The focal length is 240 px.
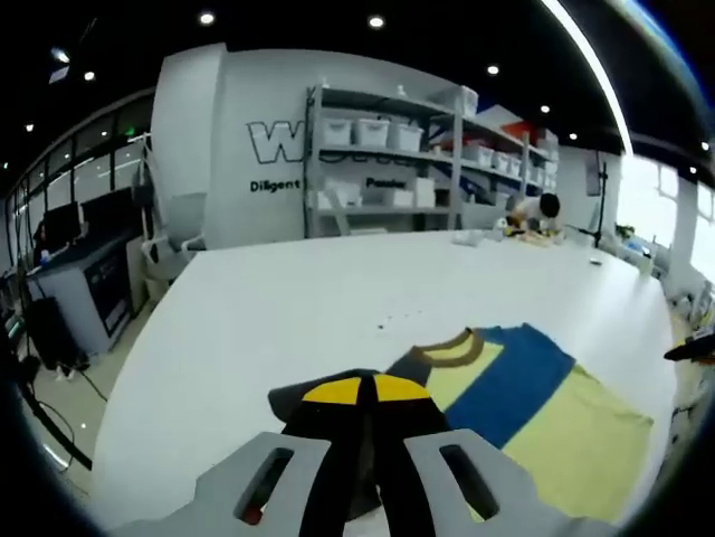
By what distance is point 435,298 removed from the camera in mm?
506

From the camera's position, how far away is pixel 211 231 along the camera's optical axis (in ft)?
6.867

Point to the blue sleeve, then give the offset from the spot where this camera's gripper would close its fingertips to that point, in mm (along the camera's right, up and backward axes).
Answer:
(508,375), offset (216, -105, -147)

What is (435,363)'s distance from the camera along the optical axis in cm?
31.1

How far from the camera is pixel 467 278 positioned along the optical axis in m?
0.609

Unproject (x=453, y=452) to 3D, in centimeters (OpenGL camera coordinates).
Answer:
(2.7, -5.6, -5.1)

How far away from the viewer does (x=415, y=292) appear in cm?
52.9

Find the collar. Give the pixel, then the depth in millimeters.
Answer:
(447, 349), 338 millimeters

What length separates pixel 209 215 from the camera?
2030 mm

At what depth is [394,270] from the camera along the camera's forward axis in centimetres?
64.7

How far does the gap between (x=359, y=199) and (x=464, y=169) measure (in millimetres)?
1895

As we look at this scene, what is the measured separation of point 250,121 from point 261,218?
1.056 metres

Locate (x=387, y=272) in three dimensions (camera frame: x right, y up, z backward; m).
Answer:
(0.067, -0.012, -0.632)

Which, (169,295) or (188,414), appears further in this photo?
(169,295)

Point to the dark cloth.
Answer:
(288,401)

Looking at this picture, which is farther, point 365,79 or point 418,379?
point 365,79

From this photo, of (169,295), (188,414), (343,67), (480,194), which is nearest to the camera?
(188,414)

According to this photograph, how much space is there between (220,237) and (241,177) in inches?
26.09

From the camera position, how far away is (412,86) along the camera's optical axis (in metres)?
2.354

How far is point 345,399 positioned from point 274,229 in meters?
2.518
